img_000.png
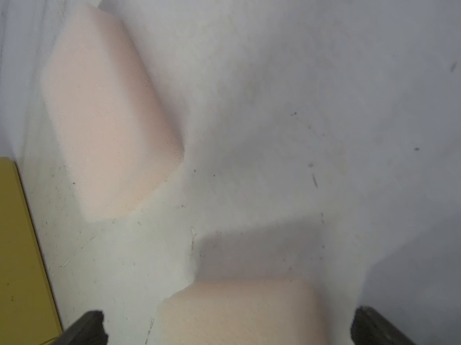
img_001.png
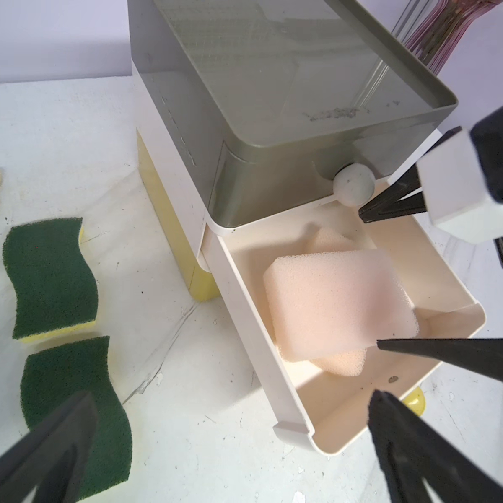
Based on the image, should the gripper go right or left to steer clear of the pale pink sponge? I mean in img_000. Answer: Right
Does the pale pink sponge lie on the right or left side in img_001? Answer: Right
